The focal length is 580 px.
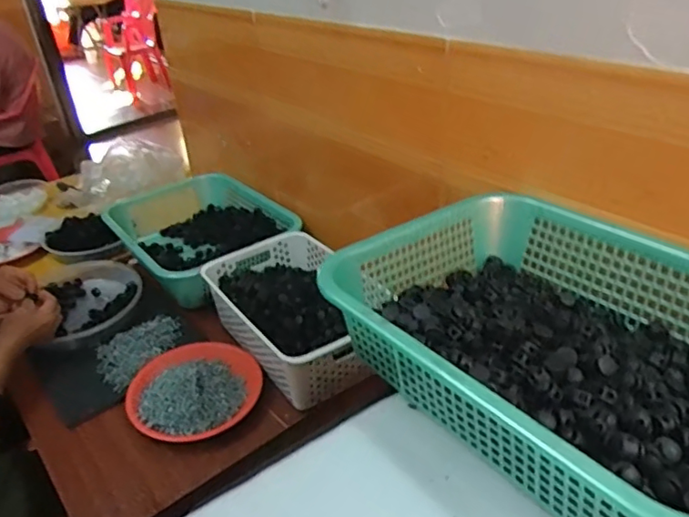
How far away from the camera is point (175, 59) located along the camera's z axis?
144.1 centimetres

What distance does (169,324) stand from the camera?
3.215 ft

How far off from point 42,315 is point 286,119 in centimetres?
62.8

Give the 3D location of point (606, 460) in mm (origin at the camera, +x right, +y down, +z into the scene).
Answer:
(169, 130, 386)

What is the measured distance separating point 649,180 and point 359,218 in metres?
0.618

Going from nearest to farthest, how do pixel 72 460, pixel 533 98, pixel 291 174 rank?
pixel 533 98 < pixel 72 460 < pixel 291 174

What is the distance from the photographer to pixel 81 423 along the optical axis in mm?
810

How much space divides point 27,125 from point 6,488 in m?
2.081

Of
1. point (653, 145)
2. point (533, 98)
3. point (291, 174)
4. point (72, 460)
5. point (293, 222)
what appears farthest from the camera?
point (291, 174)

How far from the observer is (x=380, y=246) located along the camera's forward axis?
0.609 m

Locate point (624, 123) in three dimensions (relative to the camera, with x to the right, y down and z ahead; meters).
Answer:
(0.270, -0.131, 0.579)

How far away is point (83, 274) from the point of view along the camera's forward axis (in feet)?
3.734

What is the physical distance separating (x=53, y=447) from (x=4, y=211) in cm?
90.8

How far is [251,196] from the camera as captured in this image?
1.226 meters

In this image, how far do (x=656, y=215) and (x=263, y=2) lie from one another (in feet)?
3.892

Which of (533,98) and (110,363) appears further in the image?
(110,363)

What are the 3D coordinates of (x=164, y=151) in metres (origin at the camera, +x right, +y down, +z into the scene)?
(-0.547, -0.325, 1.710)

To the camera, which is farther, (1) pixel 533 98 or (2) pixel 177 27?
(2) pixel 177 27

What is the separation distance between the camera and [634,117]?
0.568 meters

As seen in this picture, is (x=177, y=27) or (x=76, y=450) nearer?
(x=76, y=450)

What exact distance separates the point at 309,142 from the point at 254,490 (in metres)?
0.886

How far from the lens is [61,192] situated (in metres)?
1.601

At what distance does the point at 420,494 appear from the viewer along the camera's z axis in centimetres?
44.4
